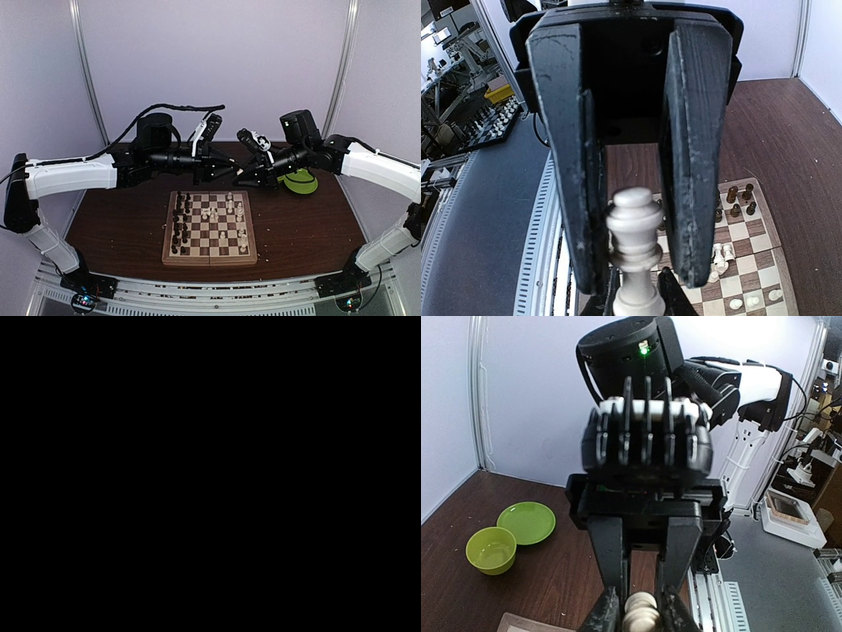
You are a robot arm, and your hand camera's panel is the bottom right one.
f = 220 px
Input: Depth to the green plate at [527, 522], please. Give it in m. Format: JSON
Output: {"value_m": 0.51}
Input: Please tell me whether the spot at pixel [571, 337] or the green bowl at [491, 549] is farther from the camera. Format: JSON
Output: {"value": "spot at pixel [571, 337]"}
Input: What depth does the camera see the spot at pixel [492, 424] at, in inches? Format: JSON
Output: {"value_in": 25}
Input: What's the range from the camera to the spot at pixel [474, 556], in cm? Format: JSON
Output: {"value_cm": 35}
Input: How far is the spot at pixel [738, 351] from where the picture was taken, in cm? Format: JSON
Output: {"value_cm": 49}
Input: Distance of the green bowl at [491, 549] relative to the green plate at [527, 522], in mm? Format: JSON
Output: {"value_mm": 126}
